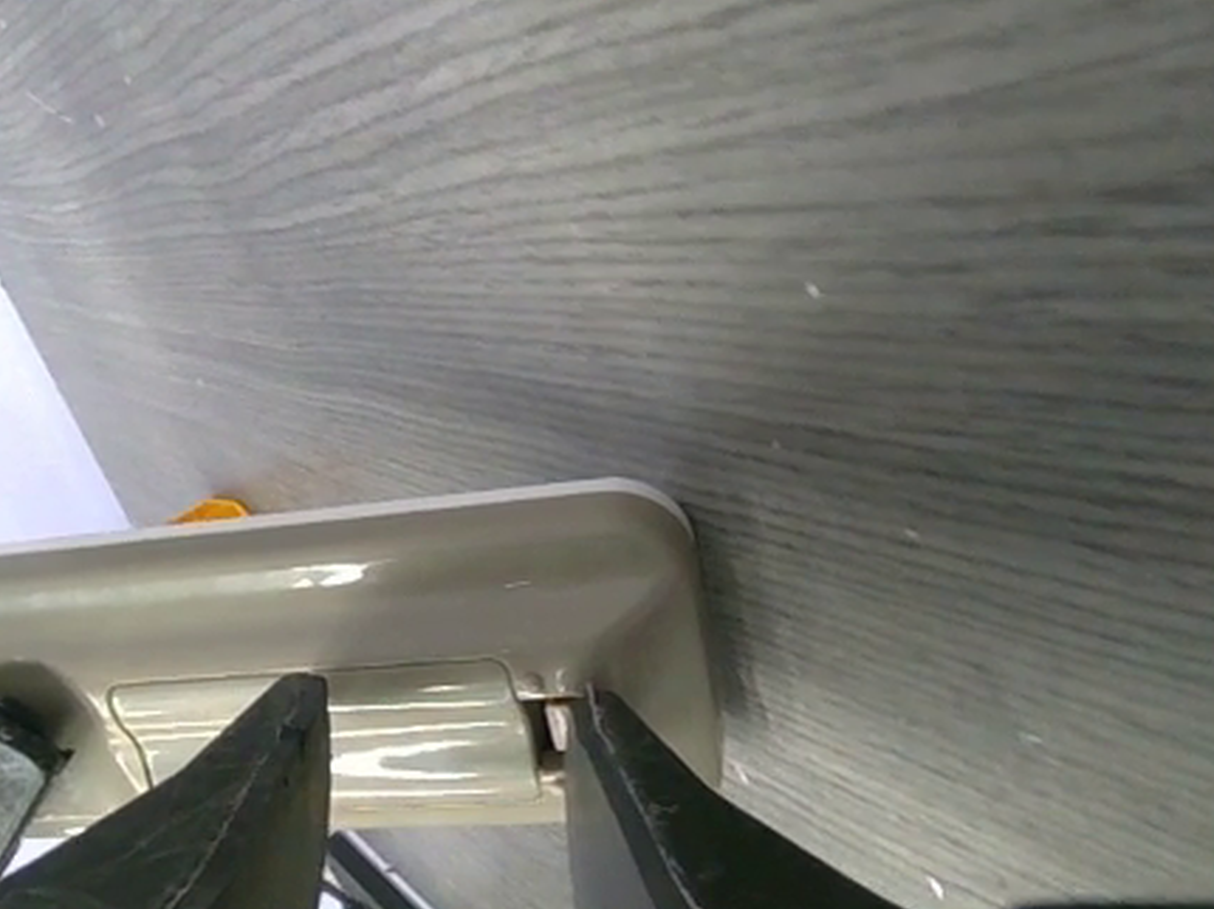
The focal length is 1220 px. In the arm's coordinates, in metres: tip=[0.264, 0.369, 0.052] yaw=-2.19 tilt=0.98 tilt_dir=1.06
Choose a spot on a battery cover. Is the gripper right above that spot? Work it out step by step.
Battery cover: at (413, 741)
Spot straight below the gripper: (462, 695)
Offset right in the picture ≈ -0.002 m
Offset up in the picture ≈ -0.009 m
Picture right, in the arm's axes = (cos(yaw), sin(yaw)) = (cos(-2.19), sin(-2.19)) = (-0.580, -0.814)
Picture up, in the arm's axes = (-sin(yaw), cos(yaw)) = (0.814, -0.580)
Move = offset right × picture right + offset up × picture up = -0.002 × (-0.580, -0.814) + (-0.009) × (0.814, -0.580) = (-0.006, 0.007) m
Goal = tip + move = (0.264, 0.369) + (-0.006, 0.007) = (0.258, 0.376) m
Length of the move = √((-0.006)² + 0.007²) = 0.009 m
Lined up (within 0.02 m)? 0.009 < 0.02, so yes
